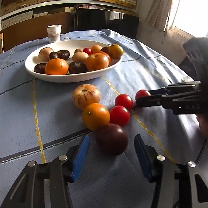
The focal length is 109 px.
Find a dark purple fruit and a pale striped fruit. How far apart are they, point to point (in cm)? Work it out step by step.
Dark purple fruit: pixel (112, 139), depth ~ 11.5 cm
Pale striped fruit: pixel (86, 96), depth ~ 15.2 cm
Difference across the image ~ 6.3 cm
Depth difference = 15.2 - 11.5 = 3.7 cm
Distance = sqrt(difference across the image**2 + depth difference**2) = sqrt(6.3**2 + 3.7**2) = 7.3 cm
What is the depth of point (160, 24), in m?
0.995
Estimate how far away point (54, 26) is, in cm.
34.9
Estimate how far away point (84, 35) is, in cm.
48.7
